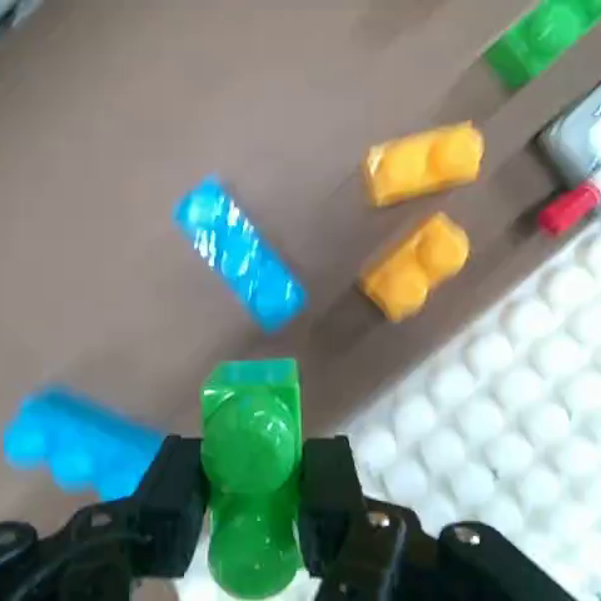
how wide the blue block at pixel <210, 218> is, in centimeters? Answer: 3.2
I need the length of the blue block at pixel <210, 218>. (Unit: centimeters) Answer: 9.3
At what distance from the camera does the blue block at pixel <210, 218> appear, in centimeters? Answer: 27.6
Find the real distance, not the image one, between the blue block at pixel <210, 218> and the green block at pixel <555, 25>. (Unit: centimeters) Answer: 21.5
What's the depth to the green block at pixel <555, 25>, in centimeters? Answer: 26.0
